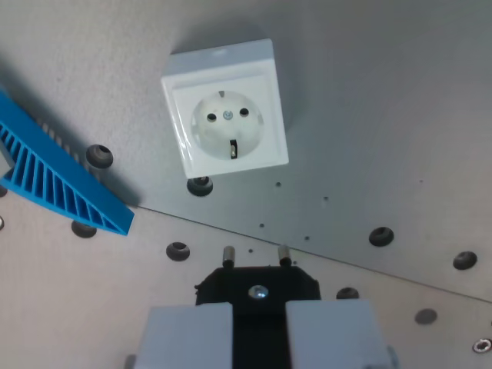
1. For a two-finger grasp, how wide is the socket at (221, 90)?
2.3in
